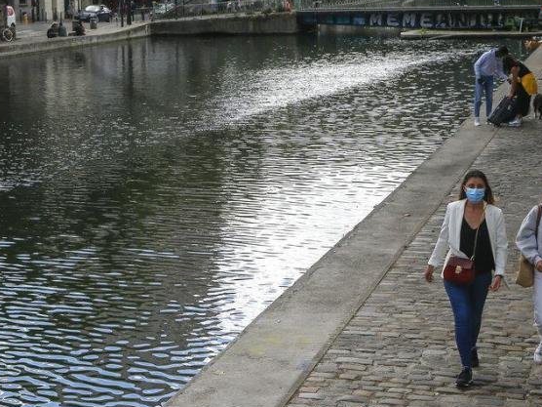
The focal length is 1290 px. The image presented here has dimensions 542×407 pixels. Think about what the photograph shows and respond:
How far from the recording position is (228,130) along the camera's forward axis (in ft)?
85.9

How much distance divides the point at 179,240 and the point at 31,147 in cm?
916

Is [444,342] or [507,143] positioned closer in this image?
[444,342]

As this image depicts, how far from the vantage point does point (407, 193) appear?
16.8 meters

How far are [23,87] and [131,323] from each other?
26.5m

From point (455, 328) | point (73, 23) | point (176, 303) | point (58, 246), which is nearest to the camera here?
point (455, 328)

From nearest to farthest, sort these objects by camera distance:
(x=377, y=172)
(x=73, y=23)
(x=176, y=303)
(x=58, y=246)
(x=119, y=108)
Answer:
(x=176, y=303) < (x=58, y=246) < (x=377, y=172) < (x=119, y=108) < (x=73, y=23)

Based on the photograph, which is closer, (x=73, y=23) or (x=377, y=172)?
(x=377, y=172)

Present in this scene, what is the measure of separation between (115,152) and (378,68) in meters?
23.9

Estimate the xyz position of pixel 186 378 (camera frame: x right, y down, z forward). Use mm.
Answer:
(-660, 1367, 10059)

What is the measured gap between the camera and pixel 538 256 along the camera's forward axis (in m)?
8.97

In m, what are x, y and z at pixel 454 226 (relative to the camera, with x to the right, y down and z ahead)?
(1.27, 0.16, 8.90)

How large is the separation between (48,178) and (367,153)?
5590mm

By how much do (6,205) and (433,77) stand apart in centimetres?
2423

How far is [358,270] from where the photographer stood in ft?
41.1

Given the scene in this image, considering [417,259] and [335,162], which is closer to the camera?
[417,259]

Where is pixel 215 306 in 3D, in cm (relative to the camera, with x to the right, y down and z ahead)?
(-52, 98, 1218)

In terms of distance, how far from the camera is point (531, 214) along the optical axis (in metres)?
9.01

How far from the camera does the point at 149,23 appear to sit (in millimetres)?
74920

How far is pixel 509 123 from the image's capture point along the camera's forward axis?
24.0 metres

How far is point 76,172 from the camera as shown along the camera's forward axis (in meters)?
20.6

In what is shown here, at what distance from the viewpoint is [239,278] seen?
13260mm

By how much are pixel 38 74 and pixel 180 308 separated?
31.5 m
